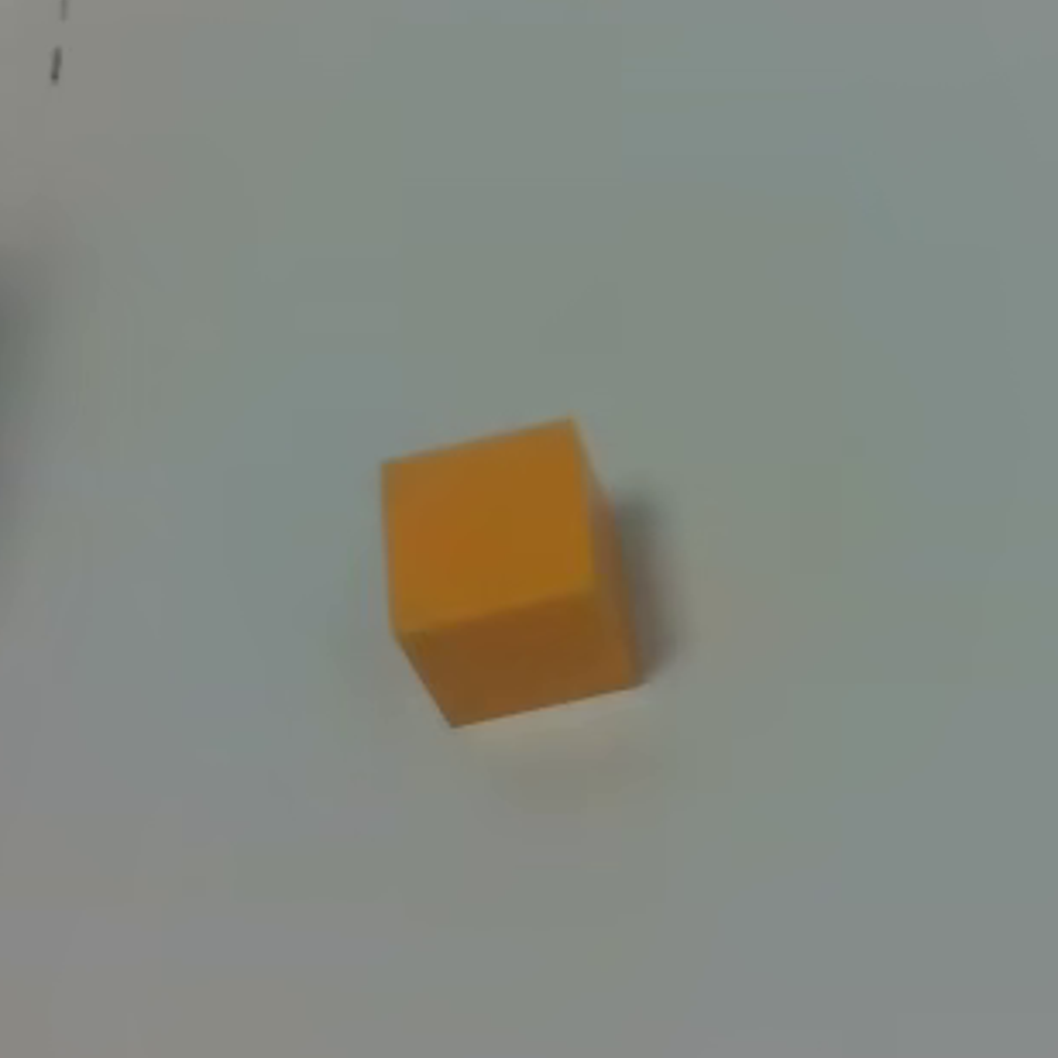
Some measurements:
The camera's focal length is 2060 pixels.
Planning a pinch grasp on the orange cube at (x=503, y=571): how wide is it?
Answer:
0.042 meters
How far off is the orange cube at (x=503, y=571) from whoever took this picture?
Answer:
0.381 meters
